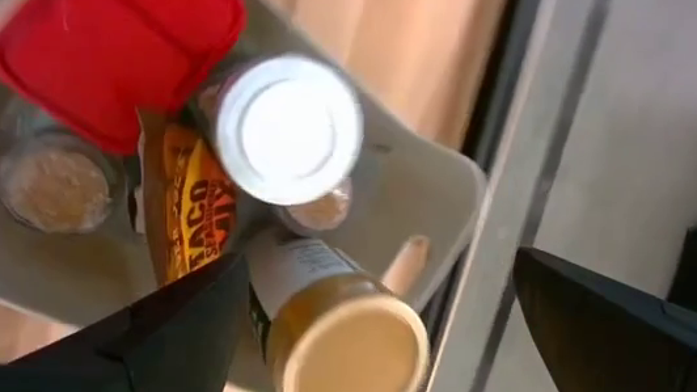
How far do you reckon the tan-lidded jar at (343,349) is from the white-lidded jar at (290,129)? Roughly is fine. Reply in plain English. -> I get 3 in.
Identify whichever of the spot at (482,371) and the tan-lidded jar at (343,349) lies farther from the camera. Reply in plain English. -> I think the spot at (482,371).
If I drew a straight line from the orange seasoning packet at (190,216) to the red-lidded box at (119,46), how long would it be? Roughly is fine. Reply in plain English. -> 2 in or so.
